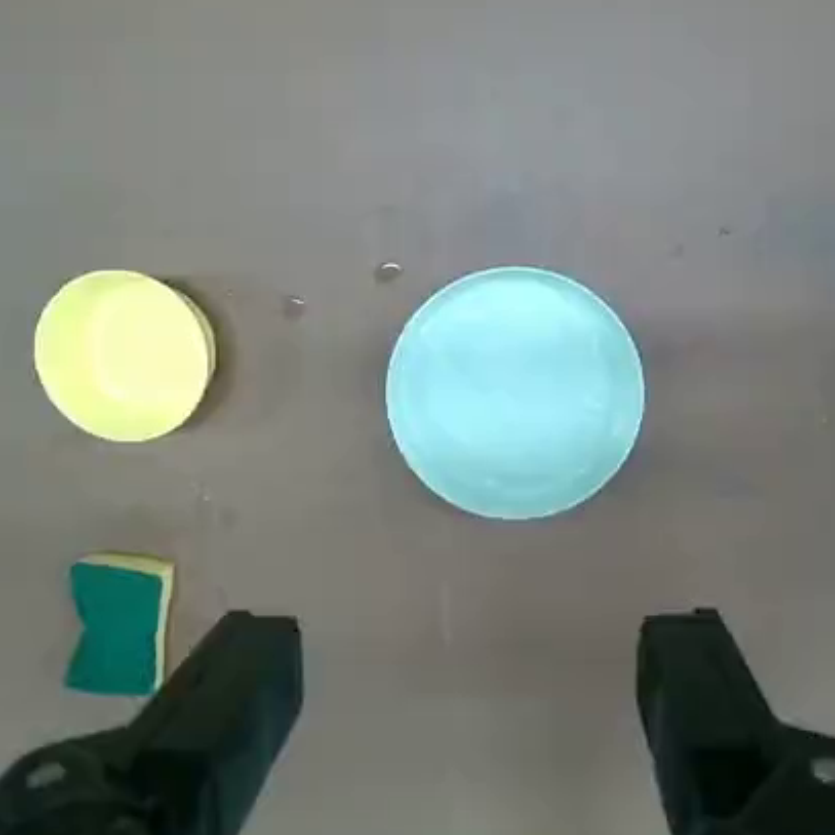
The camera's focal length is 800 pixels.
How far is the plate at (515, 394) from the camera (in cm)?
57.3
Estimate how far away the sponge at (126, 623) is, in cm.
62.7
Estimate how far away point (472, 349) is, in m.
0.58
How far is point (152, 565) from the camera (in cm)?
60.7
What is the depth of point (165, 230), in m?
0.57
